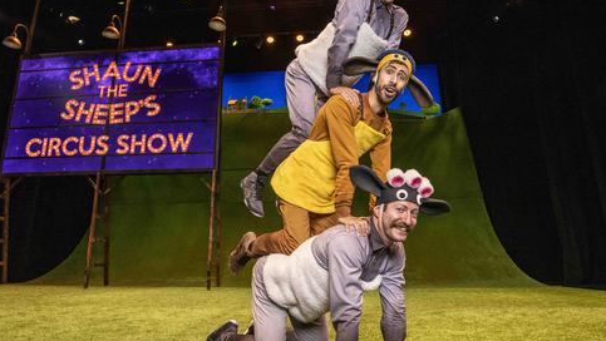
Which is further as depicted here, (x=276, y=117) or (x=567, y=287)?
(x=276, y=117)

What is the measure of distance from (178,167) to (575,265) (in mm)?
4485

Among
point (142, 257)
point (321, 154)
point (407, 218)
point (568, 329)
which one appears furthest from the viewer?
point (142, 257)

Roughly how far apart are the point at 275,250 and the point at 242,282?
3483mm

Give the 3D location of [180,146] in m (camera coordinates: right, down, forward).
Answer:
(-1.26, -0.25, 4.20)

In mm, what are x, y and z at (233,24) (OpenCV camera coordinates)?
(-1240, -2588, 7426)

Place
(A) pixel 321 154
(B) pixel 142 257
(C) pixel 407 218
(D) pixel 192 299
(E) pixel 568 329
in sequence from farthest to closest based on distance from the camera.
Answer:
1. (B) pixel 142 257
2. (D) pixel 192 299
3. (E) pixel 568 329
4. (A) pixel 321 154
5. (C) pixel 407 218

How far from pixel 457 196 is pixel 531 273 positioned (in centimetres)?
141

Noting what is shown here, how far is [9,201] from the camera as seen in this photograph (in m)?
4.90

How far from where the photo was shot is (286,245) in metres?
1.70

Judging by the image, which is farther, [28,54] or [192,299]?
[28,54]

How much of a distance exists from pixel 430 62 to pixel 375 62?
6.86 metres

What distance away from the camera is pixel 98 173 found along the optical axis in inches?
165

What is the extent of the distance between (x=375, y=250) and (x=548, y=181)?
4.60m

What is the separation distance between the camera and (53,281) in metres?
5.13

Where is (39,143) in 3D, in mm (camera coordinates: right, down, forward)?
(-2844, -292, 4311)

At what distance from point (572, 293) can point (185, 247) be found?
4500 mm

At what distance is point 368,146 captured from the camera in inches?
72.7

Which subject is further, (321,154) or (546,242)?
(546,242)

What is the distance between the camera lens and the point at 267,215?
19.8 ft

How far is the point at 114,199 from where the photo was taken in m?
6.48

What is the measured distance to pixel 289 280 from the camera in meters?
1.40

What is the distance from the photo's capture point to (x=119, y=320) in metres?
2.33
